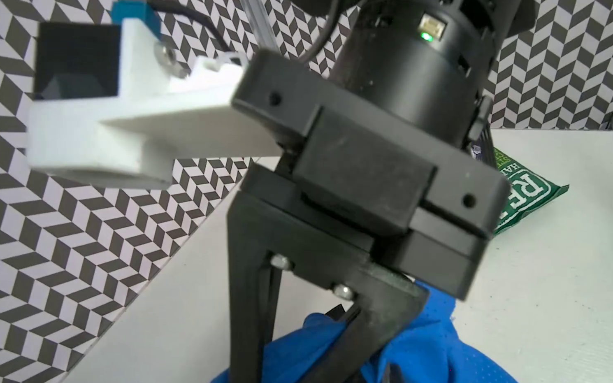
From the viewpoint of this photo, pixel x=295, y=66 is 64 mm away.
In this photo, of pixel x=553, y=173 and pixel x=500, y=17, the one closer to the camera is pixel x=500, y=17.
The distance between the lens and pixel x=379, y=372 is 75 mm.
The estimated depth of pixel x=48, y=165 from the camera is 98 mm.
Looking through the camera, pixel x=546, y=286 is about 265 mm away.
